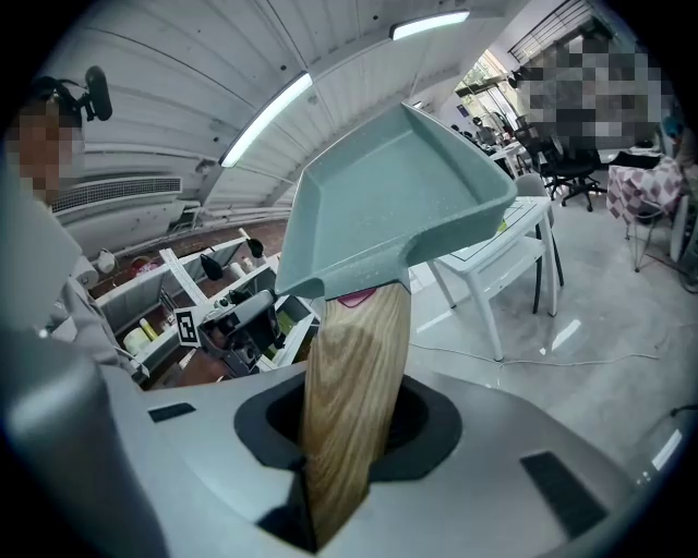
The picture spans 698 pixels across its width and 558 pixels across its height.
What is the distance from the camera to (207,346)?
0.206 meters

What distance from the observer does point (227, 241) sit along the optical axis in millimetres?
2338

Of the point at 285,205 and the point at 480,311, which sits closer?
the point at 480,311

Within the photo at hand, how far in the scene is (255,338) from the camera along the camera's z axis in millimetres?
279

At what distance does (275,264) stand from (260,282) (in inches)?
13.06

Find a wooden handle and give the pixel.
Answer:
(354, 391)

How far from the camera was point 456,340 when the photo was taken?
46.46 inches

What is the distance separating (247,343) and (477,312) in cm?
160.6

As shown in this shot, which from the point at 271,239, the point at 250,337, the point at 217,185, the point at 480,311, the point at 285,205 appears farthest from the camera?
the point at 285,205

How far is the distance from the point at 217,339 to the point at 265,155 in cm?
305.2

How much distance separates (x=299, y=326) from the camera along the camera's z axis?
77.11 inches

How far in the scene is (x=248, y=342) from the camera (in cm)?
26.8

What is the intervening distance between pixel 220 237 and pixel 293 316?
1.816 m

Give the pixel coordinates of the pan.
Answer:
(398, 207)

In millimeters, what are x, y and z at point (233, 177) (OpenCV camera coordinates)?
(-1824, -1612, 2022)

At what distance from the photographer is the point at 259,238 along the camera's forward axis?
311.6cm

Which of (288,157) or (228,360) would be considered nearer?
(228,360)

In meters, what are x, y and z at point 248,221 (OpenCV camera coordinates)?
(-2.024, -1.152, 2.866)

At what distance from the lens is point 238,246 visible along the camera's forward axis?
1.832 meters
